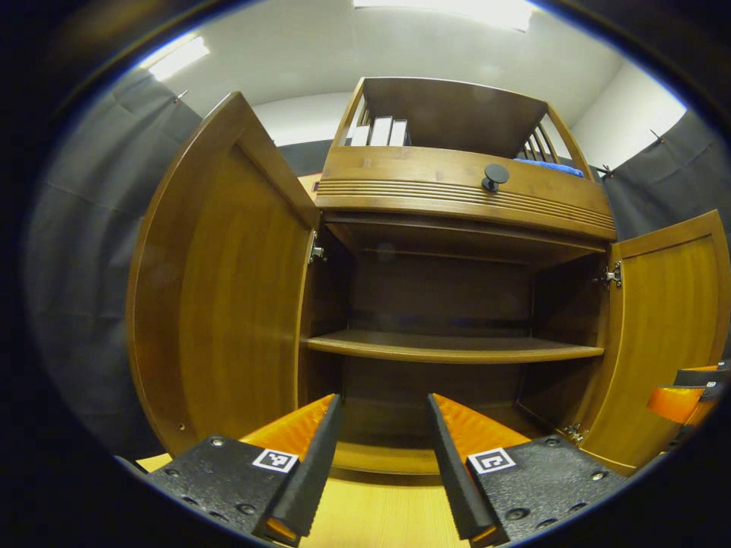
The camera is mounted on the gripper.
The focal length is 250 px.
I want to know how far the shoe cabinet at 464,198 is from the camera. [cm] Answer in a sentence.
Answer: The camera is 32.4 centimeters from the shoe cabinet at 464,198.
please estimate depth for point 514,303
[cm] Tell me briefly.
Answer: Estimated at 60.5 centimeters.
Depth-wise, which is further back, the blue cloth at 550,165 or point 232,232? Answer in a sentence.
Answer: That's the blue cloth at 550,165.
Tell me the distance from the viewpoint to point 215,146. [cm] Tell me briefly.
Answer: Roughly 11.2 centimeters from the viewpoint.
